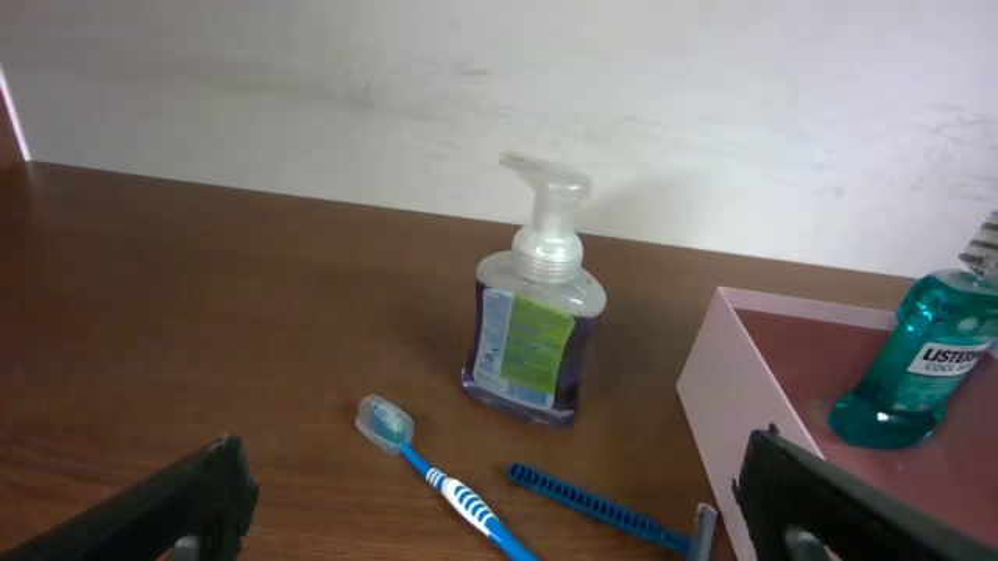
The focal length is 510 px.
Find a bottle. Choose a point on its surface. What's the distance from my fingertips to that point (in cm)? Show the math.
Where the fingertips would meet: pixel (496, 460), depth ≈ 9.5 cm
Bottle: pixel (538, 295), depth ≈ 29.2 cm
Forward = object depth − fingertip depth = 29.2 − 9.5 = 19.7 cm
Right of the fingertips ≈ 2.2 cm
Down from the fingertips ≈ -2.6 cm
Distance = √(forward² + right² + down²) = √(19.7² + 2.2² + (-2.6)²) = 20.0 cm
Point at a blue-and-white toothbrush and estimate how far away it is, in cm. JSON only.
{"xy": [385, 427], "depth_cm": 29.9}
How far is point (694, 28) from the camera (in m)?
0.518
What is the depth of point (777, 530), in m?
0.084
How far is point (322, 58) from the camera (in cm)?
54.0
